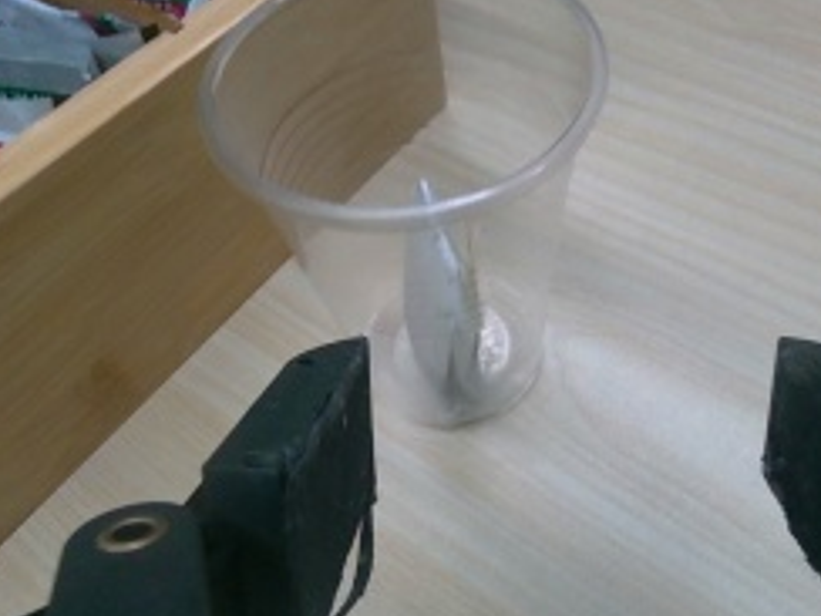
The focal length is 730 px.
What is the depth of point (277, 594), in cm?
7.0
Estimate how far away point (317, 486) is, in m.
0.076
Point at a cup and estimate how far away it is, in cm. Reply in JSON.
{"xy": [405, 82], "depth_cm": 17.0}
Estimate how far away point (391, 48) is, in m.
0.161
